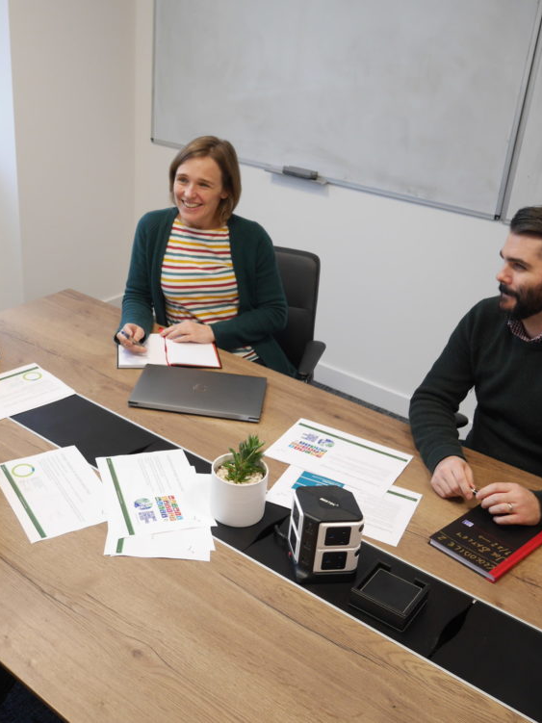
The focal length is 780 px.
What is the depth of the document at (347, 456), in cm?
187.9
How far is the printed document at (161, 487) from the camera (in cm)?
173.0
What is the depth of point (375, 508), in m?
1.728
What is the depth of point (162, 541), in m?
1.662
